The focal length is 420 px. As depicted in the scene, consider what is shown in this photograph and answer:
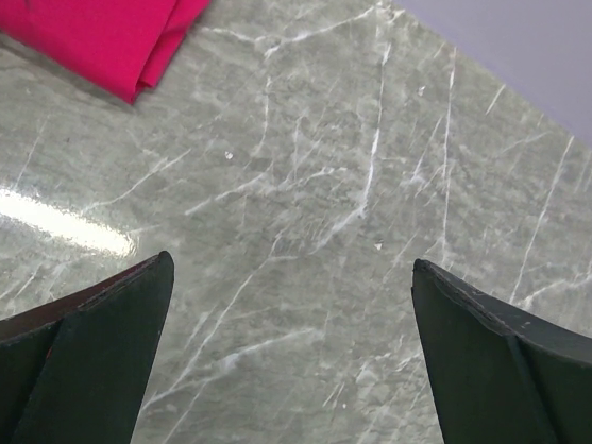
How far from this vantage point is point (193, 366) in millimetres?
340

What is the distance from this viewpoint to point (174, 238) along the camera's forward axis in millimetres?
348

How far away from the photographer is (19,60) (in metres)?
0.320

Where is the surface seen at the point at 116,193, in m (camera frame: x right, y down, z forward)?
(-0.143, -0.022, 0.335)

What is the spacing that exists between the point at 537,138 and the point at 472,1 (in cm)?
21.7

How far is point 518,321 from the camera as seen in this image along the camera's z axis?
88mm

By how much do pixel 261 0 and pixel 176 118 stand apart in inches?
6.22

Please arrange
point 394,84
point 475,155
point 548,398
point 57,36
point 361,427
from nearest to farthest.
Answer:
point 548,398 → point 57,36 → point 361,427 → point 394,84 → point 475,155

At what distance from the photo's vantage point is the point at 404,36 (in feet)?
1.596

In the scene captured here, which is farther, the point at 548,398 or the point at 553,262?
the point at 553,262

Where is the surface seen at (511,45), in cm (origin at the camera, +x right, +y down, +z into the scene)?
(26.5, -21.7, 49.5)

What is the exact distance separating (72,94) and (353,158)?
0.260m

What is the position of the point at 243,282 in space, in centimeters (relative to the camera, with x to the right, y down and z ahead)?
(-4.5, 5.3, 36.7)

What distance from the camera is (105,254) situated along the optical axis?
32.6 centimetres

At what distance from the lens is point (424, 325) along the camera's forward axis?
13.4cm

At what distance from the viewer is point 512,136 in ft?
1.779

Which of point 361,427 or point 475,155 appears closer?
point 361,427

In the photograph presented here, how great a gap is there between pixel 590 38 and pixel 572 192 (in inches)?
8.53

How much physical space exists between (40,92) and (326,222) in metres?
0.263

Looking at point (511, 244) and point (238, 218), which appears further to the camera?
point (511, 244)

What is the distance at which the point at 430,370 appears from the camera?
0.414ft

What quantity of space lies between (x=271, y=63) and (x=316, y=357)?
286mm

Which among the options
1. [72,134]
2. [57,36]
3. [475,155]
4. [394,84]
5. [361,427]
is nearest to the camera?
[57,36]
